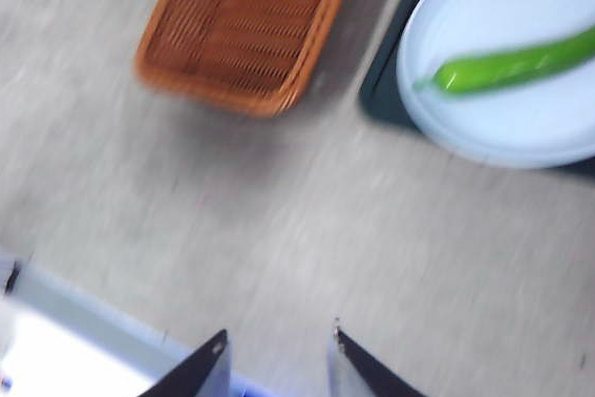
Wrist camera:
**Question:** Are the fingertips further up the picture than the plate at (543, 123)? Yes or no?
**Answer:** No

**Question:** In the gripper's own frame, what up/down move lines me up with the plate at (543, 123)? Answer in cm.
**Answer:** Up: 3.2 cm

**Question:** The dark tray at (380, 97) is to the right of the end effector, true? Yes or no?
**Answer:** Yes

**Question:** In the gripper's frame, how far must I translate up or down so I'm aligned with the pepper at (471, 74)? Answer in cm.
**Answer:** Up: 6.7 cm

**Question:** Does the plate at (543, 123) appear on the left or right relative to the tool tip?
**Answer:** Right

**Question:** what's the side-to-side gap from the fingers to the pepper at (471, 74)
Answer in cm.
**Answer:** Right: 14.6 cm

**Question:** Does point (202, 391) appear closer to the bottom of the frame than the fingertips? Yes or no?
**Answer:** Yes

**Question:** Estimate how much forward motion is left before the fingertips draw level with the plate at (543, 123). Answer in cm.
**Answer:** Around 25.6 cm

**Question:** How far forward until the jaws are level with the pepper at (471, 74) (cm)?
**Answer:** Around 27.0 cm

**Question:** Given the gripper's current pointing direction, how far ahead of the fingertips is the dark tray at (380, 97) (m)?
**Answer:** Around 0.327 m

